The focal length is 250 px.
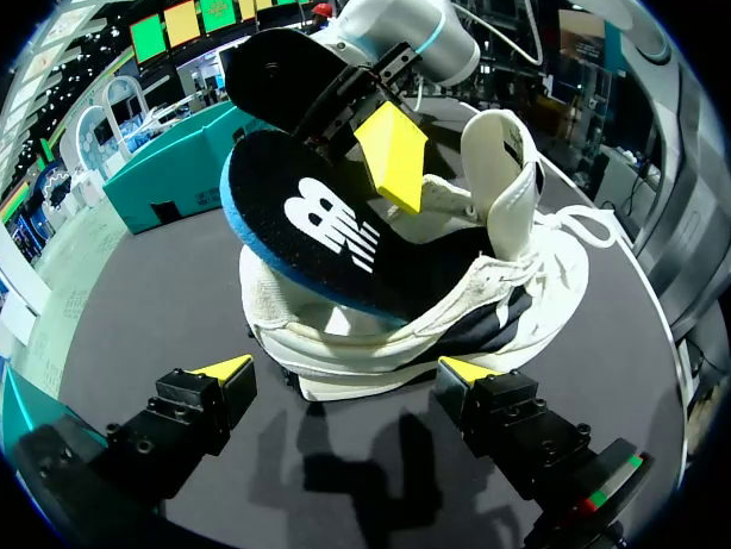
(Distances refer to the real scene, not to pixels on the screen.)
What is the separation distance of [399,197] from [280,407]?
17.8 cm

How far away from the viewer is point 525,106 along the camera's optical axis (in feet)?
6.04

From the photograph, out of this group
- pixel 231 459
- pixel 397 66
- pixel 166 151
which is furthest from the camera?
pixel 166 151

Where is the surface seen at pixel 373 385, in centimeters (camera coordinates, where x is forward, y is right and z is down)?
(16.4, 0.6, 7.7)

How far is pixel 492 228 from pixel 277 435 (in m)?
0.20

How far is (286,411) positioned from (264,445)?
0.117ft

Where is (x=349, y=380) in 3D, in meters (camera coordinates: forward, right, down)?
(0.156, -0.010, 0.070)

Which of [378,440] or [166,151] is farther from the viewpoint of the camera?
[166,151]

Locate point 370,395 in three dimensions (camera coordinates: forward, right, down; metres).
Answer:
(0.175, 0.005, 0.092)

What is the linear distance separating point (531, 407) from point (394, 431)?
0.12 m

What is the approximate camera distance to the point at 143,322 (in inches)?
9.03

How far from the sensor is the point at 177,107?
3.53m

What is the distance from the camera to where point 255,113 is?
130 mm

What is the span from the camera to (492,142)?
102 mm

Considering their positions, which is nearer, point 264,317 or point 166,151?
point 264,317

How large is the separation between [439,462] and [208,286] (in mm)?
293

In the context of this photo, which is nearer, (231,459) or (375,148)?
(375,148)

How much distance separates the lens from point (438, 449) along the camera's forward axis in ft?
0.47

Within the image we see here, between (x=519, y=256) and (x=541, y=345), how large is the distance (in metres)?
0.10

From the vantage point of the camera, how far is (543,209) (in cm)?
29.9

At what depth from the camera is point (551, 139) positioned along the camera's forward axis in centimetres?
221.0

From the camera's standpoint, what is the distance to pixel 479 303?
116 mm

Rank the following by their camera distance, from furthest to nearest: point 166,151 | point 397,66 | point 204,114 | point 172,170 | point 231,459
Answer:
1. point 204,114
2. point 172,170
3. point 166,151
4. point 231,459
5. point 397,66
